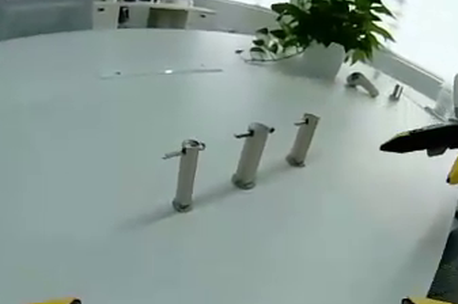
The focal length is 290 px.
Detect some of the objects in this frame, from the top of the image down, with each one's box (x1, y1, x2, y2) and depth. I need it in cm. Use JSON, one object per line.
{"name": "white desk", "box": [94, 1, 215, 30], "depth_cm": 324.5}
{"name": "silver metal cylinder", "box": [347, 72, 379, 98], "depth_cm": 90.2}
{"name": "silver metal cylinder", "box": [287, 113, 319, 167], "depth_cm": 33.3}
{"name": "silver metal cylinder", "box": [232, 124, 275, 190], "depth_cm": 26.2}
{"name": "silver metal cylinder", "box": [163, 140, 205, 212], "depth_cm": 21.3}

